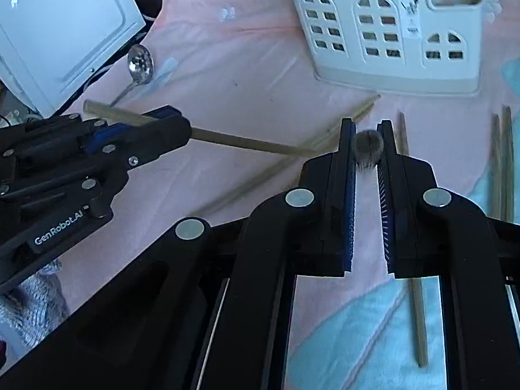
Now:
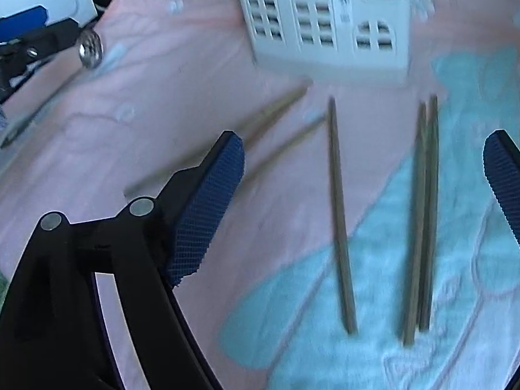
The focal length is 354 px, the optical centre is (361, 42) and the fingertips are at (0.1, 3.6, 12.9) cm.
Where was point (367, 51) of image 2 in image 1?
[437, 63]
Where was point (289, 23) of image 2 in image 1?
[352, 36]
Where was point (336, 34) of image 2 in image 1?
[404, 47]
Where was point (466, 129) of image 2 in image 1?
out of view
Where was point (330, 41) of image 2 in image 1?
[397, 54]
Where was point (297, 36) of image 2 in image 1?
[361, 49]
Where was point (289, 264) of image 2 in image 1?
[359, 295]
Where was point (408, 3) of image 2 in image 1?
[479, 11]
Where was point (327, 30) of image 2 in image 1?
[393, 42]
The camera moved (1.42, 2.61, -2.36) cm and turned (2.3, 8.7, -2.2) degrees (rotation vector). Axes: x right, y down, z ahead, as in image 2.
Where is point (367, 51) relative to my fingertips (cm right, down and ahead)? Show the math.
In image 1: (437, 63)
Lens distortion: small
With the camera's turn undone = (437, 63) rotated by (-2.3, -8.7, 2.2) degrees = (381, 79)
Disparity in y = 79 - 51 = 28 px
Pixels from centre = 79 - 42 = 37 px
Depth = (focal length * move down - pixels from centre * move ahead) / disparity = (354 * 2.61 - 37 * (-2.36)) / 28 = (923.94 - (-87.32)) / 28 = 1011.26 / 28 = 36.1 cm
Right of the camera = (x - centre x) * depth / focal length = (367 - 361) * 36.1 / 354 = 0.6 cm
Down from the camera = (y - centre y) * depth / focal length = (51 - 42) * 36.1 / 354 = 0.9 cm
From the fingertips = (right, down, depth) - fingertips = (0.6, 0.9, 36.1) - (0.1, 3.6, 12.9) = (0.5, -2.7, 23.2) cm
Is that point where the fingertips would close? no
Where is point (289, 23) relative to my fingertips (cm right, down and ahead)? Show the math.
In image 1: (352, 36)
Lens distortion: small
With the camera's turn undone = (352, 36) rotated by (-2.3, -8.7, 2.2) degrees = (298, 49)
Disparity in y = 49 - 23 = 26 px
Pixels from centre = 49 - 42 = 7 px
Depth = (focal length * move down - pixels from centre * move ahead) / disparity = (354 * 2.61 - 7 * (-2.36)) / 26 = (923.94 - (-16.52)) / 26 = 940.46 / 26 = 36.2 cm
Right of the camera = (x - centre x) * depth / focal length = (289 - 361) * 36.2 / 354 = -7.4 cm
Down from the camera = (y - centre y) * depth / focal length = (23 - 42) * 36.2 / 354 = -1.9 cm
From the fingertips = (right, down, depth) - fingertips = (-7.4, -1.9, 36.2) - (0.1, 3.6, 12.9) = (-7.5, -5.5, 23.3) cm
Is that point where the fingertips would close? no
